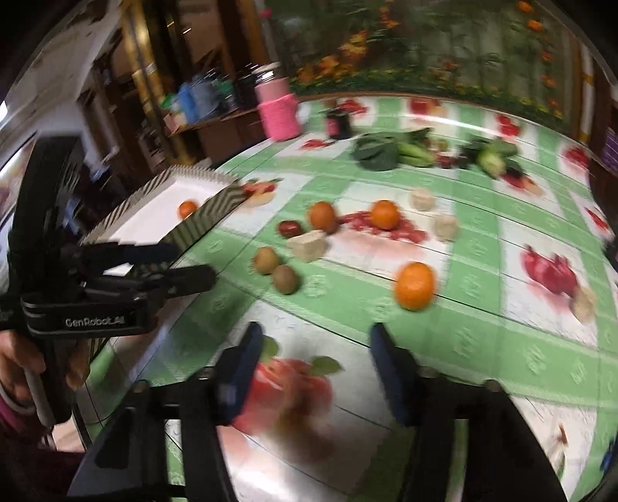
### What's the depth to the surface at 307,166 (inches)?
That's 14.1 inches.

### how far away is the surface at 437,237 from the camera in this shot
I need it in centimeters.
It's roughly 20.9 centimeters from the lens.

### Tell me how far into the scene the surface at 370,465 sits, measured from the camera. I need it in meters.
It's 0.098 meters away.

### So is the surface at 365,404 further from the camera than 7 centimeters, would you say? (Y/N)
Y

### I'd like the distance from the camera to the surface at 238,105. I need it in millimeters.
Roughly 1265 millimeters from the viewpoint.

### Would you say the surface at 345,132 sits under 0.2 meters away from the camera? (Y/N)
N

